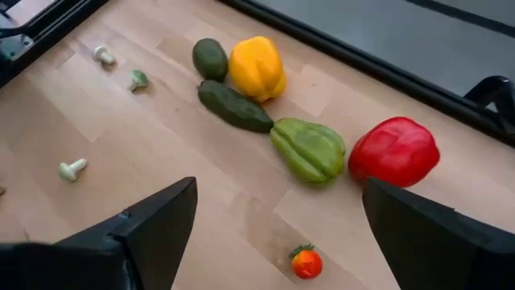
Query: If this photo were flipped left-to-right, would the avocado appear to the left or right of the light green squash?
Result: right
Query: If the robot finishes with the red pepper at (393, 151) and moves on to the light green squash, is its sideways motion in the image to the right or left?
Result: left
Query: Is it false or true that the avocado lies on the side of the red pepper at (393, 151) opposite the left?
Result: false
